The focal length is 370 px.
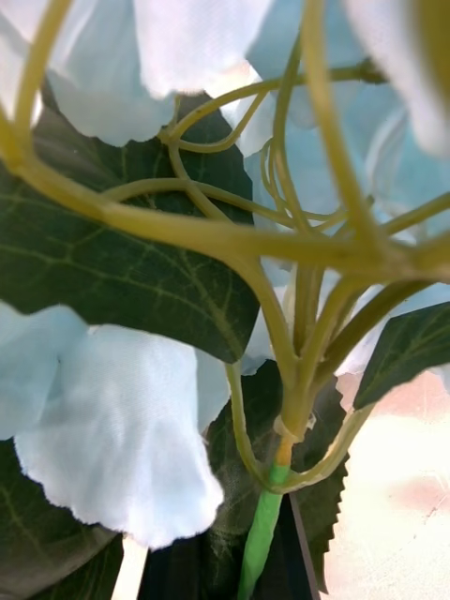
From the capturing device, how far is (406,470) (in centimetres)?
11.4

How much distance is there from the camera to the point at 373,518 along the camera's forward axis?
118 mm

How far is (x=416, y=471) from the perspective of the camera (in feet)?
0.371

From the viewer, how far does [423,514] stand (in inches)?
4.53

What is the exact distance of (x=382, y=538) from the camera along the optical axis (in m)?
0.119

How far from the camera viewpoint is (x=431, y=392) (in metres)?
0.109

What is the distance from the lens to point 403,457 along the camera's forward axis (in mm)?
113

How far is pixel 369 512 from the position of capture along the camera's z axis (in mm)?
118
